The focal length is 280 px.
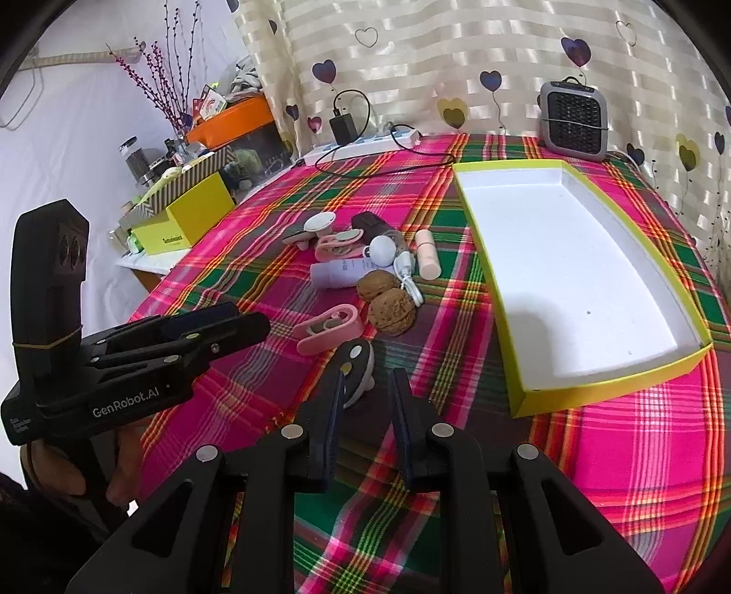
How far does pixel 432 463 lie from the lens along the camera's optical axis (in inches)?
2.69

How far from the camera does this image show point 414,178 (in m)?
0.36

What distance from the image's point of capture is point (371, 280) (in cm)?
19.9

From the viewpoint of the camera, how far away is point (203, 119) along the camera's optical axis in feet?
1.65

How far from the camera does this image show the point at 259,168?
1.965 feet

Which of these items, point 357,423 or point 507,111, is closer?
point 357,423

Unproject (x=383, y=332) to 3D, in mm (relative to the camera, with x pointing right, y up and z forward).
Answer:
(14, -18, 194)

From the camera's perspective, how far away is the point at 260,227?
1.298 feet

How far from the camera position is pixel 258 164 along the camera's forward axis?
59.1 cm

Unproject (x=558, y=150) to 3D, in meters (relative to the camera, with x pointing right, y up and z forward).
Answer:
(0.325, 0.260, 0.331)

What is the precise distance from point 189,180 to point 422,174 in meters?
0.42

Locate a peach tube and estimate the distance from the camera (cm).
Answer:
(427, 260), 20.9 cm

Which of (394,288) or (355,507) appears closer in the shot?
(355,507)

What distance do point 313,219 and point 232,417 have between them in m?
0.20

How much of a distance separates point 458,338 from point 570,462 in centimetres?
10.5

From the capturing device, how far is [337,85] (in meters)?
0.51

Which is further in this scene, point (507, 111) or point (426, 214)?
point (507, 111)

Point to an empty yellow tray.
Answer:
(507,311)

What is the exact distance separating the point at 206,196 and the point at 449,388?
0.54 m
